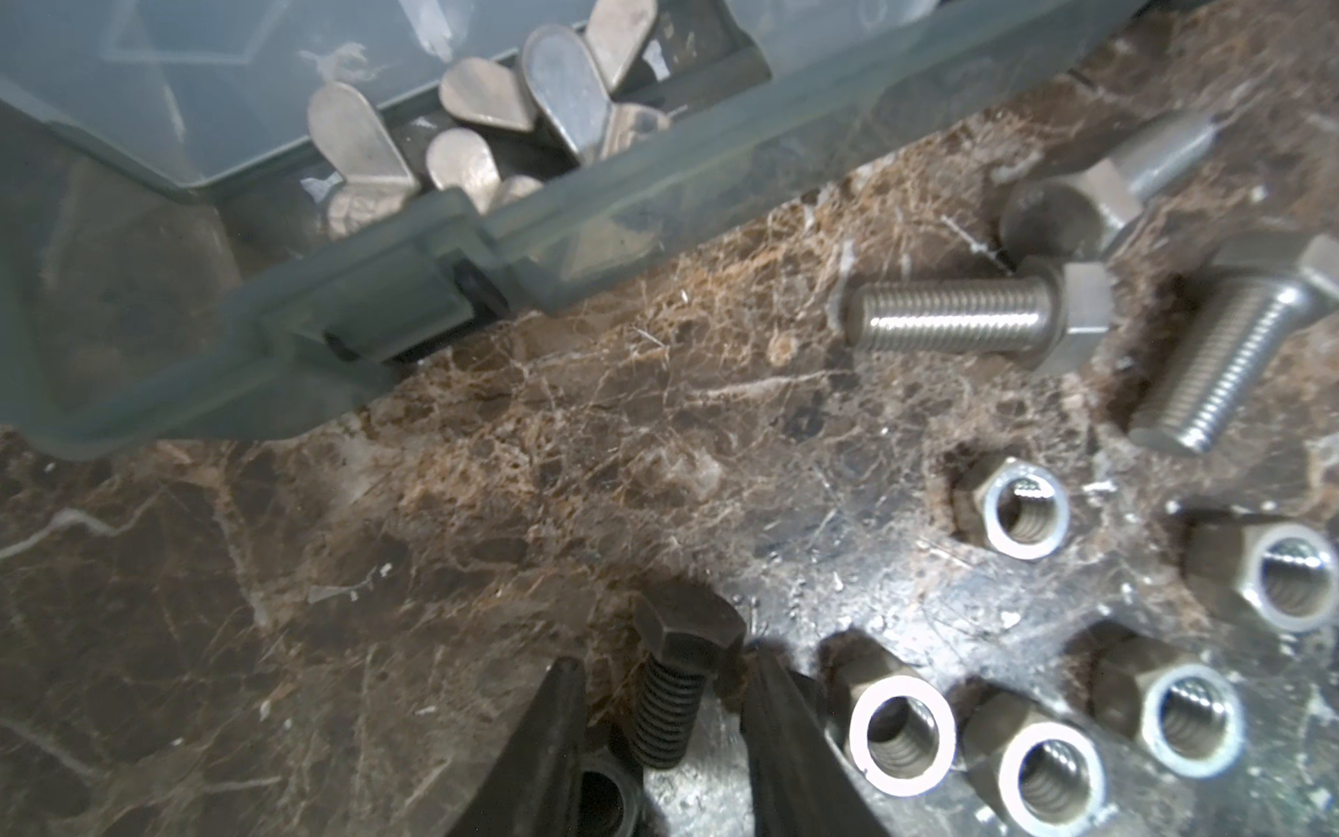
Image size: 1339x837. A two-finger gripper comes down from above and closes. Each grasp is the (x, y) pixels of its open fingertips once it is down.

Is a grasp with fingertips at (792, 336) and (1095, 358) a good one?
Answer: Yes

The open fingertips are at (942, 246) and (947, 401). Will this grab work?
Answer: Yes

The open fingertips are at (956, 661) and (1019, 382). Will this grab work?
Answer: No

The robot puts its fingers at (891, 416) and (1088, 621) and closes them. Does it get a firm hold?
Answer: Yes

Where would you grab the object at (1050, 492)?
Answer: [[924, 428], [1072, 589]]

